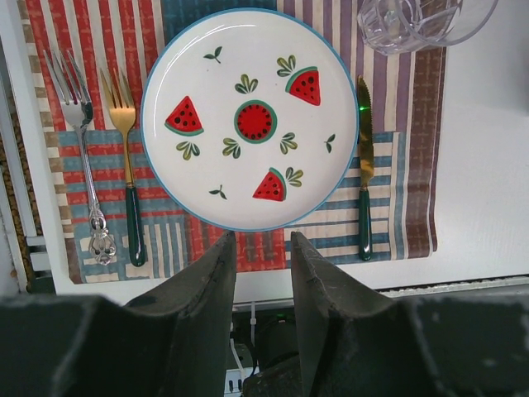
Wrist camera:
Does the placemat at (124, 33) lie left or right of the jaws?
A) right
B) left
B
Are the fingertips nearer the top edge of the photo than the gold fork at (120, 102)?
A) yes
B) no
B
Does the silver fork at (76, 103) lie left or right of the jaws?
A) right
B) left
B
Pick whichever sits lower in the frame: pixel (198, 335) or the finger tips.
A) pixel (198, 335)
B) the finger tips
A
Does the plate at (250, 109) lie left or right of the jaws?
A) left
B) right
A
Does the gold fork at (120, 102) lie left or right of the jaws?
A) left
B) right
A
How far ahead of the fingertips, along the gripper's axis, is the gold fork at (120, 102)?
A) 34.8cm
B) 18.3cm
B
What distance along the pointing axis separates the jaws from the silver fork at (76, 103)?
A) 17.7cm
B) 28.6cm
A
